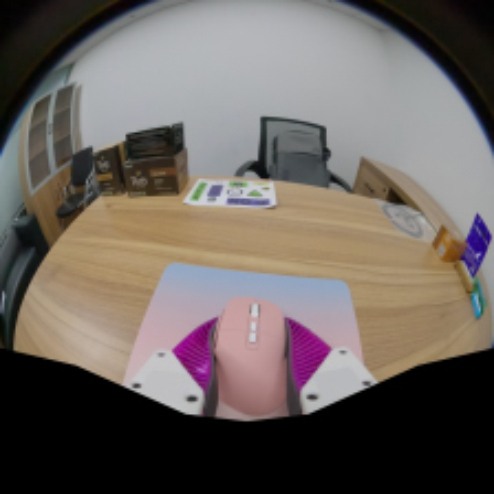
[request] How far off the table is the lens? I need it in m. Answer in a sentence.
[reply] The lens's height over the table is 0.203 m.
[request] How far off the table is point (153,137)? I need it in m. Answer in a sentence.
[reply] Point (153,137) is 0.149 m above the table.
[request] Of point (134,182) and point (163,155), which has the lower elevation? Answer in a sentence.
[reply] The one that's lower is point (134,182).
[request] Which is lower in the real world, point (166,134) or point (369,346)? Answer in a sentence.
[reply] The one that's lower is point (369,346).
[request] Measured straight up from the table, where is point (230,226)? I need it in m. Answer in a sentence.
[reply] Measured up from the table, point (230,226) is at 0.000 m.
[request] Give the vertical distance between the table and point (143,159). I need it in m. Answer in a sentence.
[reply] Measured up from the table, point (143,159) is at 0.101 m.
